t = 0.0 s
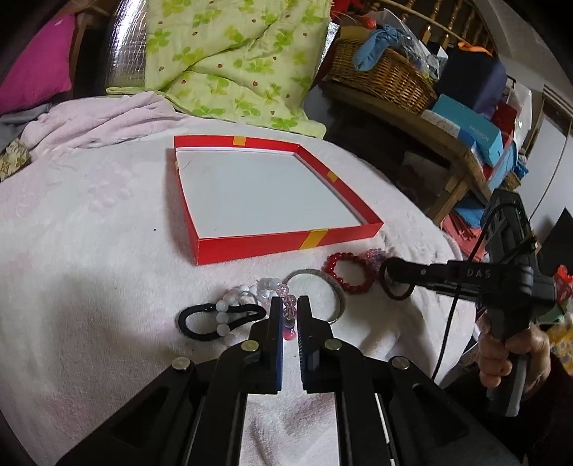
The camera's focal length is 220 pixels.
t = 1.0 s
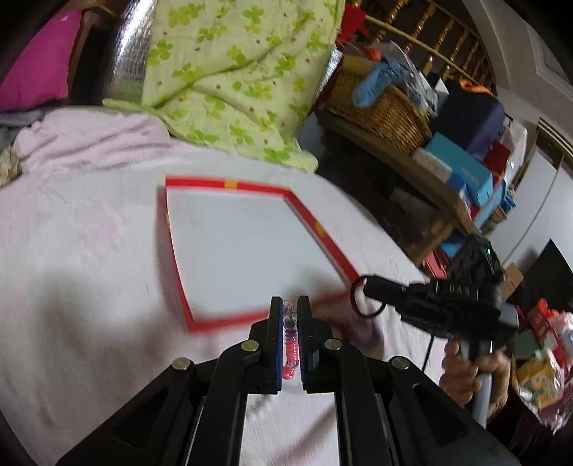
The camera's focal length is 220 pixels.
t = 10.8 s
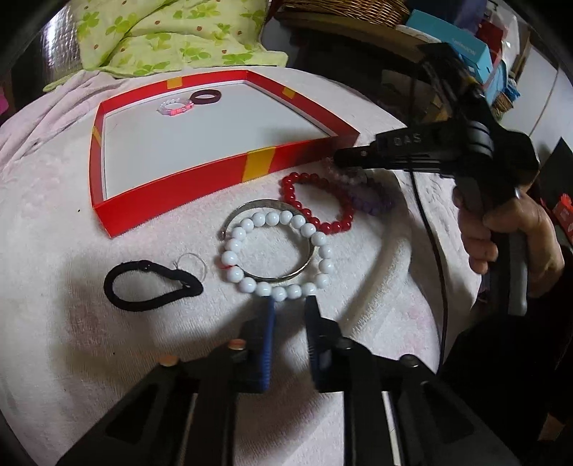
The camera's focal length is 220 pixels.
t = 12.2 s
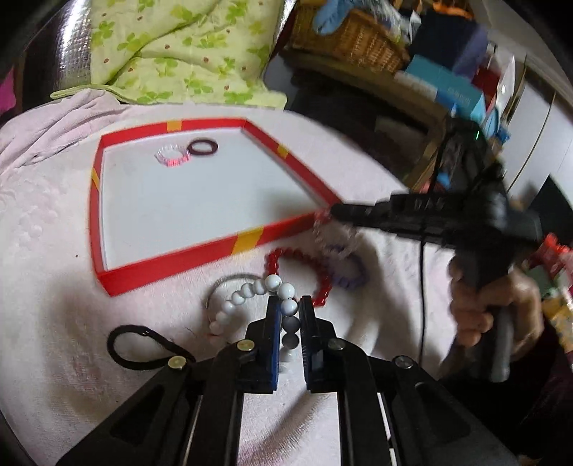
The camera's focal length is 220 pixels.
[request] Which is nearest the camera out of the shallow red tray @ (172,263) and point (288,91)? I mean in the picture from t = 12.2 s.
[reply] shallow red tray @ (172,263)
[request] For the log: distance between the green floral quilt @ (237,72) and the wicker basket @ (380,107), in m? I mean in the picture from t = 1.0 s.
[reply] 0.57
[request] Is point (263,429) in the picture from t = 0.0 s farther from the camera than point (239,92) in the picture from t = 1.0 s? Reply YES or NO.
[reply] NO
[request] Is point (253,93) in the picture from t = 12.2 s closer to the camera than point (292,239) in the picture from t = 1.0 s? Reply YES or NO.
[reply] NO
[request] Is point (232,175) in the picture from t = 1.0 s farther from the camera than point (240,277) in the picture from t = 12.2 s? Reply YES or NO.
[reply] YES
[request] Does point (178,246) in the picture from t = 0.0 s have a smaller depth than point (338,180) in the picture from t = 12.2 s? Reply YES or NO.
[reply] YES
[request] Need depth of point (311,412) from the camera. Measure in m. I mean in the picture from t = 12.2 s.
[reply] 0.13
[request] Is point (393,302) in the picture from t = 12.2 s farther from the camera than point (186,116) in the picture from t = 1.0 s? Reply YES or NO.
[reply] NO
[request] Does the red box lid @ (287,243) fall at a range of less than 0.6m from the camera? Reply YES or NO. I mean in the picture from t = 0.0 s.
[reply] YES
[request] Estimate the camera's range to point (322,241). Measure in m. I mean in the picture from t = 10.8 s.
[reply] 0.15
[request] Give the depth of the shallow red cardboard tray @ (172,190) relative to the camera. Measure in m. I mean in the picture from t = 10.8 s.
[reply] 0.13
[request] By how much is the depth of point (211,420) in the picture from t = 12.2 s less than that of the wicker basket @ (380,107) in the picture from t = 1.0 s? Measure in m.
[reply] 0.59
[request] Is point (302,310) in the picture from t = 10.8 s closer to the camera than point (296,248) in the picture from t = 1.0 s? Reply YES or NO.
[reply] YES
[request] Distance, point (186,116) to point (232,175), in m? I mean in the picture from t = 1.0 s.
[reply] 0.37
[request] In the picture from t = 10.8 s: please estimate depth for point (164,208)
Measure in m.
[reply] 0.14
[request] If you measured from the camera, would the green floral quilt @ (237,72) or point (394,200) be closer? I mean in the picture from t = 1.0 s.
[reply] green floral quilt @ (237,72)
